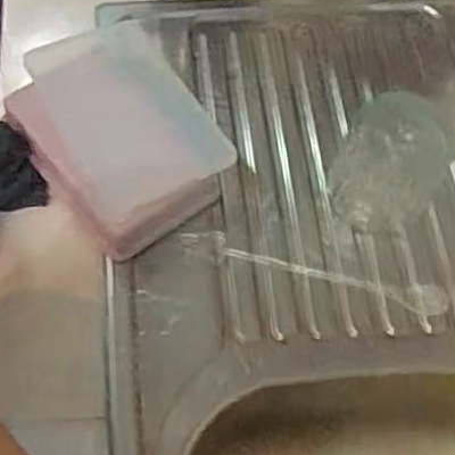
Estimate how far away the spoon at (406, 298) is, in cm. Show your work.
Opposite edges: (181, 240), (449, 307)
Real size parallel to the image plane ≈ 22.7 cm
Size in the image = √((449 − 181)² + (307 − 240)²) = 276 px
Focal length ≈ 780 px
Depth = focal length × real size / size in the image = 780 × 22.7 / 276 = 64.2 cm
